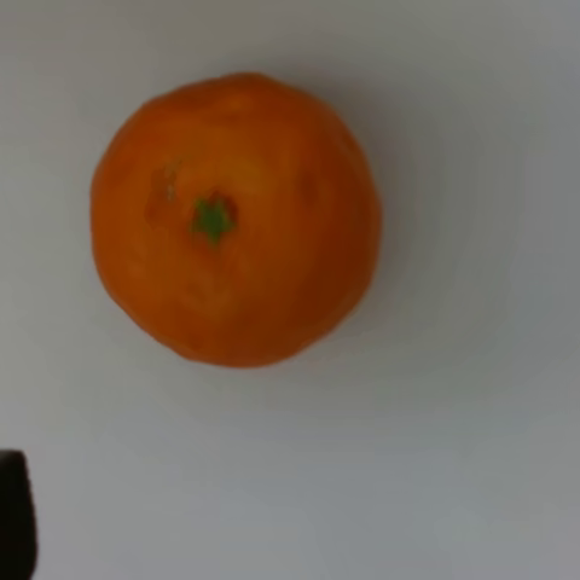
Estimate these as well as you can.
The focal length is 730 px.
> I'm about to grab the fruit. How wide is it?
74 millimeters
